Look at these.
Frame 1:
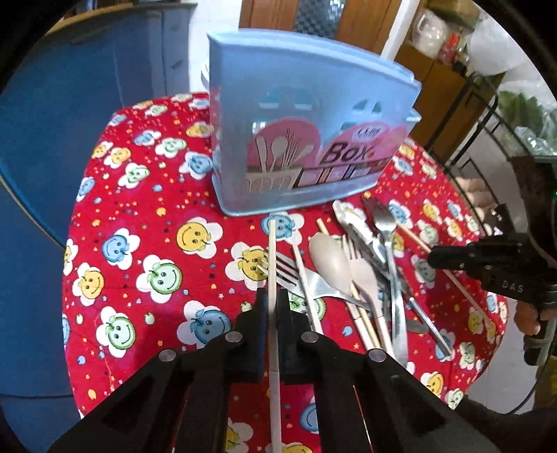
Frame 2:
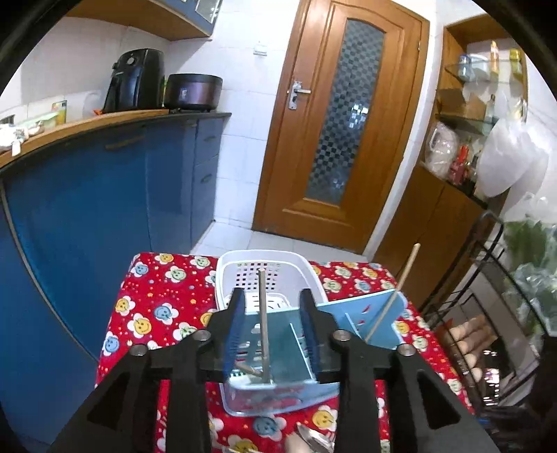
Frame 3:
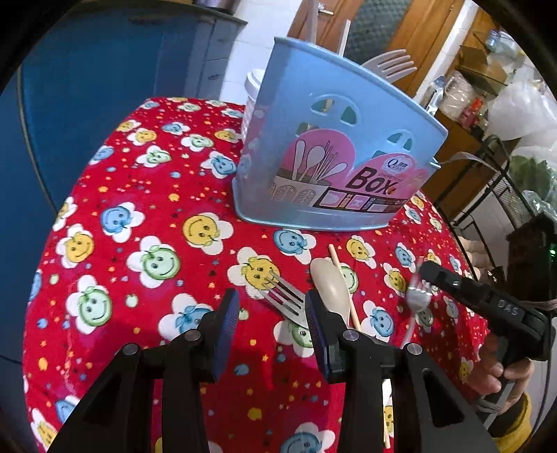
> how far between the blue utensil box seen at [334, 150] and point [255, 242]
9.2 cm
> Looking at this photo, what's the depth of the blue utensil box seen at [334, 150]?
12.8 cm
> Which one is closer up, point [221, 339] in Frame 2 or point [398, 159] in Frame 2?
point [221, 339] in Frame 2
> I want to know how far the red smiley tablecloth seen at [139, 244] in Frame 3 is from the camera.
13.6 cm
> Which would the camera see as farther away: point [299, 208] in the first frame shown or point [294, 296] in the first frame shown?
point [299, 208] in the first frame shown
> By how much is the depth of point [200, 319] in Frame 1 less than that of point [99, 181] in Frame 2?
25.0 cm
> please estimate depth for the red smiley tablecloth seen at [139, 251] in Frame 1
15.5 cm
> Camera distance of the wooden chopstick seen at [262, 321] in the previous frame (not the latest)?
15.6 cm
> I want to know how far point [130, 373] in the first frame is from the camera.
10.8 cm
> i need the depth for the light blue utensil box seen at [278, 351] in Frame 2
20.0 cm
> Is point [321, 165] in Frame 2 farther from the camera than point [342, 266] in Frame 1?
yes
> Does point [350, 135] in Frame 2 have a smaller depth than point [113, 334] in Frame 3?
no
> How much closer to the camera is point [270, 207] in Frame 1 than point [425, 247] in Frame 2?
67.6 cm
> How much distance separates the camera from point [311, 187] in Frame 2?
136.5 cm
